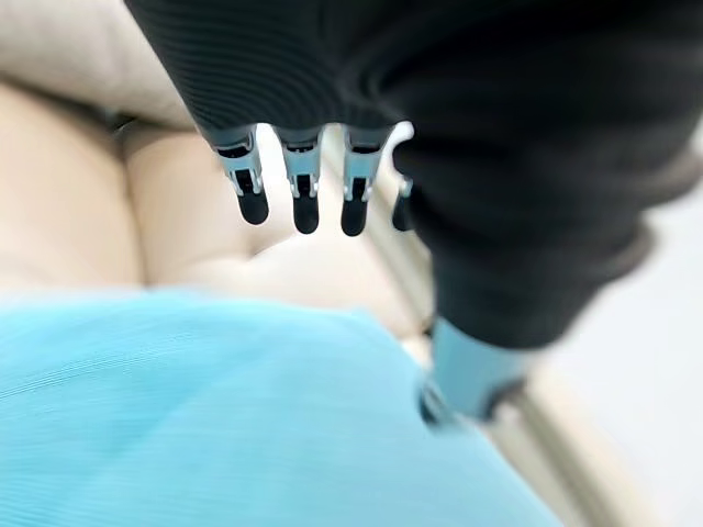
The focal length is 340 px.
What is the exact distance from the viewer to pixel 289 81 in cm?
7.0

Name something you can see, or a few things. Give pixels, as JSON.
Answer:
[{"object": "cushion", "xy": [221, 417]}]

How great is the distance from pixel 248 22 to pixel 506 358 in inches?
3.21

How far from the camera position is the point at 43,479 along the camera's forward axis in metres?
0.12

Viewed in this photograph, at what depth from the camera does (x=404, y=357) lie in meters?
0.18

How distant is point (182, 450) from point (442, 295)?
4.65 inches

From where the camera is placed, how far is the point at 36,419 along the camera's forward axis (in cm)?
12.9

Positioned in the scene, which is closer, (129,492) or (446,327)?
(446,327)

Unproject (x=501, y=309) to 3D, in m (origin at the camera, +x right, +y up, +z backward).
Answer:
(0.028, -0.005, -0.067)

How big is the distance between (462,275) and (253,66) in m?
0.06

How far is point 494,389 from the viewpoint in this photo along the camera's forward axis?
0.281 feet

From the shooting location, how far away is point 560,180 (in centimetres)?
4.9

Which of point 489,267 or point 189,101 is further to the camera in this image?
point 189,101

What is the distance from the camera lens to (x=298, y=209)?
7.92 inches

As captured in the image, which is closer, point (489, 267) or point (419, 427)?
point (489, 267)

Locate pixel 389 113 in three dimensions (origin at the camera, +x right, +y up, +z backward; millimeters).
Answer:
(5, 31, -62)

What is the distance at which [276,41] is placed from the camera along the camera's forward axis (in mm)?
60

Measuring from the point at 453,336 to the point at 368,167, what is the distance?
105mm
